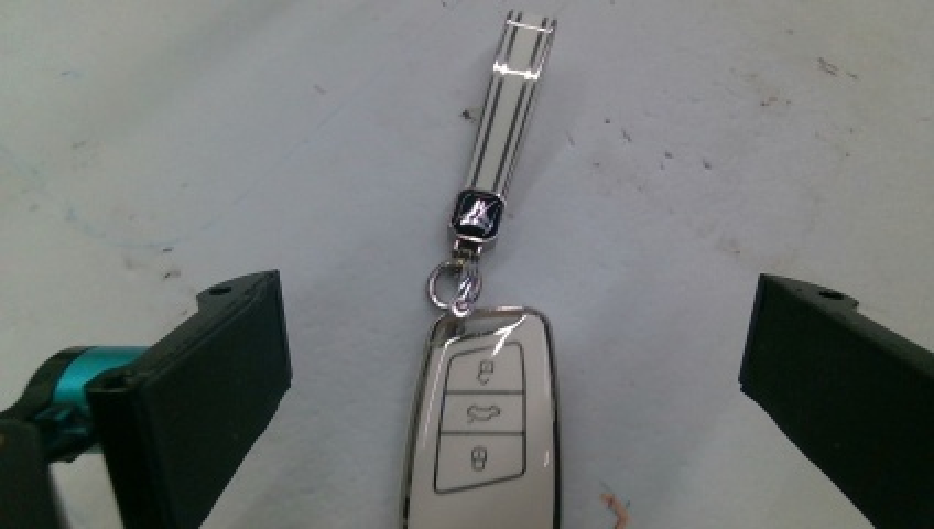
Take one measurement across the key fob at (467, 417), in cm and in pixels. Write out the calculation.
True size ≈ 3.7 cm
Edge pixels: (413, 417), (556, 417)
Apparent size = 556 - 413 = 143 px
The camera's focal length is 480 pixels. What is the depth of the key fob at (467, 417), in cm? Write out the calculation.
Depth = focal length * true size / apparent size = 480 * 3.7 / 143 = 12.4 cm
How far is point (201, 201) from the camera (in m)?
0.16
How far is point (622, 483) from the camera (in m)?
0.13
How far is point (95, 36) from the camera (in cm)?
18.9
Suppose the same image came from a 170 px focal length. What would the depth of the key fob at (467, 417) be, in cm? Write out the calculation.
Depth = focal length * true size / apparent size = 170 * 3.7 / 143 = 4.4 cm
